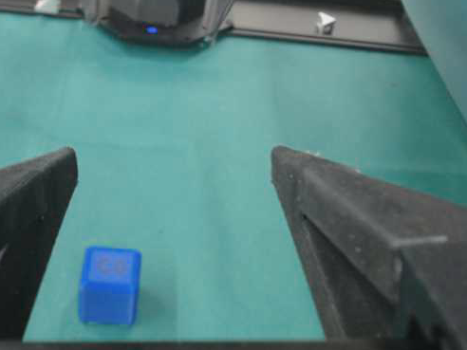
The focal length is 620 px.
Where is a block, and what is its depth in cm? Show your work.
Position in the image: (110, 284)
Edge pixels: (106, 323), (112, 249)
Size in the image = sqrt((112 - 106)^2 + (323 - 249)^2) = 74 px
Real size ≈ 5.0 cm
Distance = focal length * real size / size in the image = 620 * 5.0 / 74 = 41.9 cm
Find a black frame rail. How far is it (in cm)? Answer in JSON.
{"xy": [340, 17], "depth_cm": 84.2}
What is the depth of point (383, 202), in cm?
10.6
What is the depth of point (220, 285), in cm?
46.6
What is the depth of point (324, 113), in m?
0.665
